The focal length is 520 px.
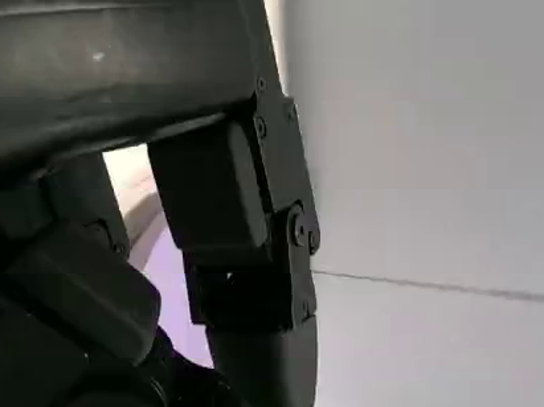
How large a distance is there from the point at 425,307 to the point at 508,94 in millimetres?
222

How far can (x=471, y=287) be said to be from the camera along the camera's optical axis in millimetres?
506

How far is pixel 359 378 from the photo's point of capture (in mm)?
597

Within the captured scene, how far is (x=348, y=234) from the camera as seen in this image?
546 millimetres

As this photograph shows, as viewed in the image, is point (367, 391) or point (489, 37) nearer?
point (489, 37)

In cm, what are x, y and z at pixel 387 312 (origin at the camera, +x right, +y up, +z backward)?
(12.3, -11.7, -55.4)

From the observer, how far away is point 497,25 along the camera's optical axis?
0.43 m

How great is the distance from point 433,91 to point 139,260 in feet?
1.08

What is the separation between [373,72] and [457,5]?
0.285 ft

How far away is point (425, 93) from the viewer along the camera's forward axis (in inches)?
18.55

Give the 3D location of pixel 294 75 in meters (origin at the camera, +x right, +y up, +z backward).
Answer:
(0.022, 0.125, -0.518)

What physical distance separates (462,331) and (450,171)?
16.9 centimetres

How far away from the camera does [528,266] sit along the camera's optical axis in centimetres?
47.6

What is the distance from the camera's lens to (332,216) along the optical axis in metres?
0.55

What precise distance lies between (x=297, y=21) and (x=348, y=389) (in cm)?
41.2

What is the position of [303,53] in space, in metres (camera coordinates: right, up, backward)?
(0.030, 0.144, -0.508)

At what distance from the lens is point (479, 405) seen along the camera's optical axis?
21.44 inches

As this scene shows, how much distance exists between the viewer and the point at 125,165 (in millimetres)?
256

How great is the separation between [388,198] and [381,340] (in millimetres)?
165
